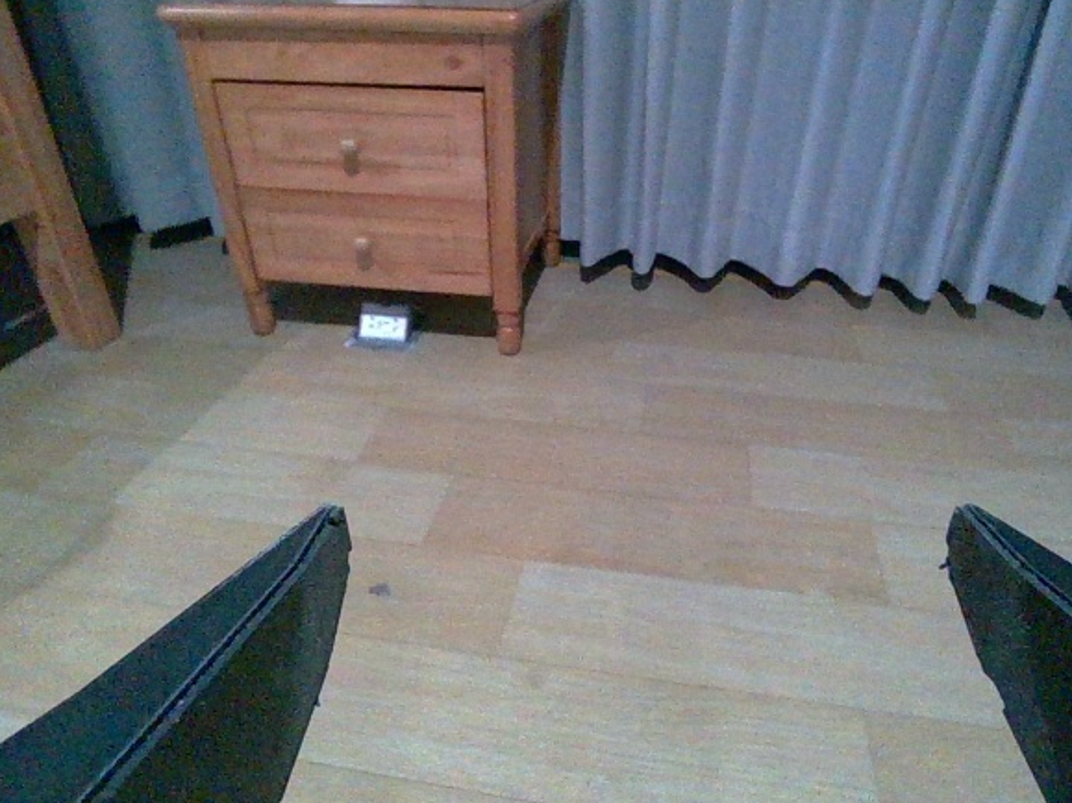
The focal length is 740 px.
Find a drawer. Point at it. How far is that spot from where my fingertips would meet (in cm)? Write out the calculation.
Where the fingertips would meet: pixel (641, 533), depth ≈ 10.0 cm
Drawer: pixel (384, 141), depth ≈ 97.1 cm
Forward = object depth − fingertip depth = 97.1 − 10.0 = 87.1 cm
Right of the fingertips ≈ -27.1 cm
Down from the fingertips ≈ -32.2 cm
Straight-line distance = √(forward² + right² + down²) = √(87.1² + (-27.1)² + (-32.2)²) = 96.7 cm
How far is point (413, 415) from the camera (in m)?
1.046
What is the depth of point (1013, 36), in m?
1.038
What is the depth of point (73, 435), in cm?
98.7
